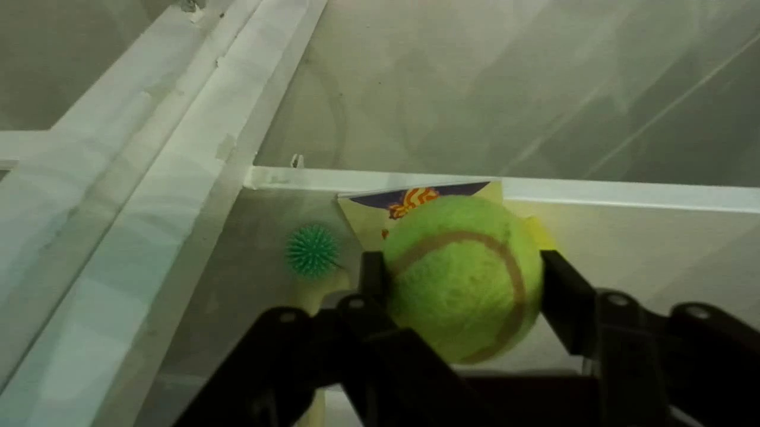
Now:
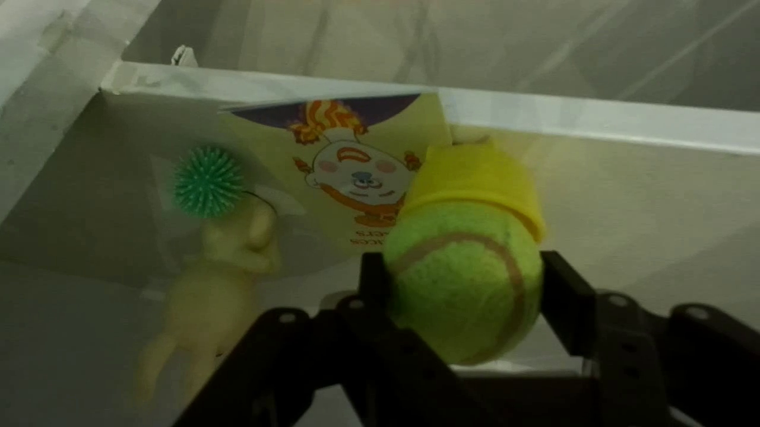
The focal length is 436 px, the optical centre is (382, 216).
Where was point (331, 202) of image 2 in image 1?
hidden
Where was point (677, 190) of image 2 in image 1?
[652, 237]
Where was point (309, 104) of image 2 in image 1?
[409, 191]
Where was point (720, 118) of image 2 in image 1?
[671, 190]
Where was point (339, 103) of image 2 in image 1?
[432, 189]
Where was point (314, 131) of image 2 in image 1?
[406, 210]
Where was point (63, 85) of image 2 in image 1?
[229, 184]
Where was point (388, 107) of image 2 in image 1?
[465, 191]
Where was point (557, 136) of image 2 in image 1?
[574, 205]
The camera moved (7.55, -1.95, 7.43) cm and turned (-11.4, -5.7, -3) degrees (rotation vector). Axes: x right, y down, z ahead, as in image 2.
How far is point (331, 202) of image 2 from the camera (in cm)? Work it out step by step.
Same point in image 1: hidden, so can't triangulate
Depth by eye ≈ 25.2 cm
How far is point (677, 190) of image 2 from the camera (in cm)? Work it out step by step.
Same point in image 1: (652, 237)
Lens distortion: small
Without the rotation = (652, 237) rotated by (11.4, 5.7, 3) degrees = (719, 165)
Disparity in x = 719 - 677 = 42 px
Pixels from centre = 719 - 382 = 337 px
Depth = (focal length · move right - pixels from centre · move ahead) / disparity = (436 · 7.55 - 337 · 7.43) / 42 = (3291.8 - 2503.91) / 42 = 787.89 / 42 = 18.8 cm
